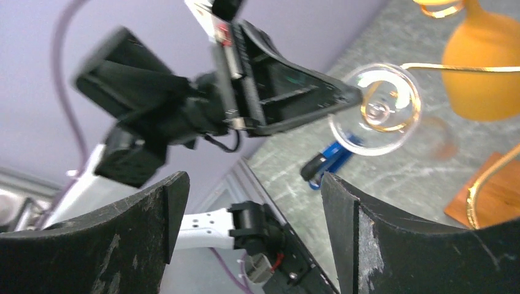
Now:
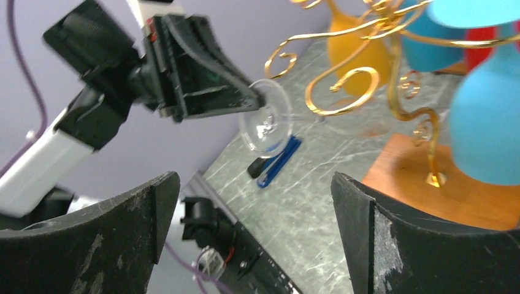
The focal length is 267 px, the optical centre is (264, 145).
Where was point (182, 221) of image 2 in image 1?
[231, 232]
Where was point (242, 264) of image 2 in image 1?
[292, 276]
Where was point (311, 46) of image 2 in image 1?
[380, 16]
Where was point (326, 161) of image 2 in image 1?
[395, 171]
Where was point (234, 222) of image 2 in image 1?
[283, 223]
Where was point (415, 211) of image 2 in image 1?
on the gripper
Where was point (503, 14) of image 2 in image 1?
out of view
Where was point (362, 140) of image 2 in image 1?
[445, 152]
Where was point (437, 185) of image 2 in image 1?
out of view
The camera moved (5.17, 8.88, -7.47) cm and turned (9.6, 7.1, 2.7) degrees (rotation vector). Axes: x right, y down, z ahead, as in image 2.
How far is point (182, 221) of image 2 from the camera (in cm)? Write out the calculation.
In image 1: (231, 232)
Lens distortion: small
Without the rotation = (231, 232) rotated by (-9.6, -7.1, -2.7) degrees = (199, 290)
Disparity in y = 290 - 221 = 69 px
Pixels from centre = 290 - 145 = 145 px
Depth = (focal length * move down - pixels from centre * move ahead) / disparity = (267 * 8.88 - 145 * (-7.47)) / 69 = (2370.96 - (-1083.15)) / 69 = 3454.11 / 69 = 50.1 cm
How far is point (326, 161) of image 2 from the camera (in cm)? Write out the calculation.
In image 1: (395, 171)
Lens distortion: small
Without the rotation = (395, 171) rotated by (-9.6, -7.1, -2.7) degrees = (361, 209)
Disparity in y = 209 - 161 = 48 px
Pixels from centre = 209 - 145 = 64 px
Depth = (focal length * move down - pixels from centre * move ahead) / disparity = (267 * 8.88 - 64 * (-7.47)) / 48 = (2370.96 - (-478.08)) / 48 = 2849.04 / 48 = 59.4 cm
